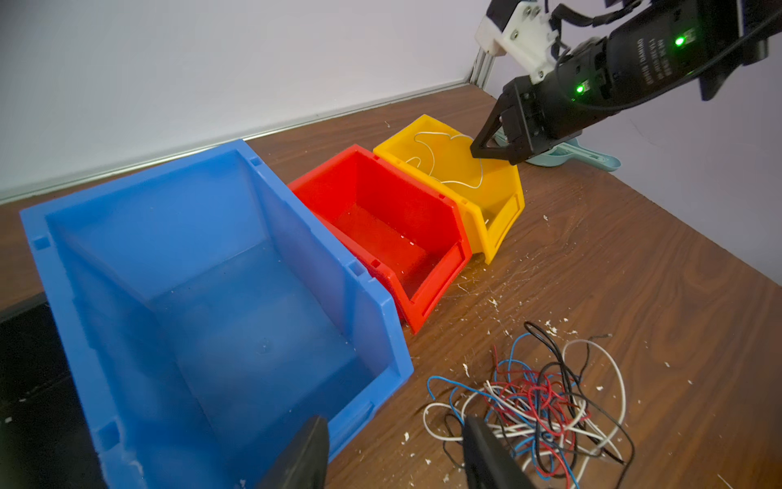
### The blue plastic bin at 229,328 is on the left or the right of the end effector? Tell me briefly.
Going by the photo, left.

### How far do I shift left or right to line up with the red bin at 397,223? Tell me briefly.
For the red bin at 397,223: 0.8 centimetres to the right.

### Where's the yellow bin at 427,150 relative to you, gripper frame, all three ways? Tell me briefly.
Move 5.5 centimetres to the right, 4.7 centimetres up and 37.5 centimetres forward.

